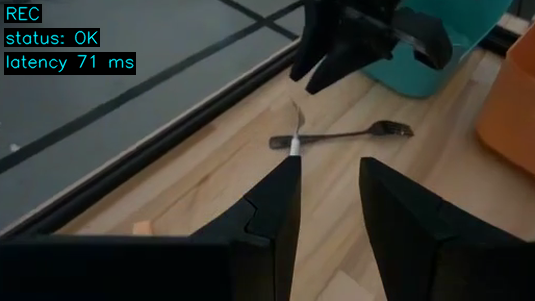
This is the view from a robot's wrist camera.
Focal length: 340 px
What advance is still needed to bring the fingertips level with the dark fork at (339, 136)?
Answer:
around 33.6 centimetres
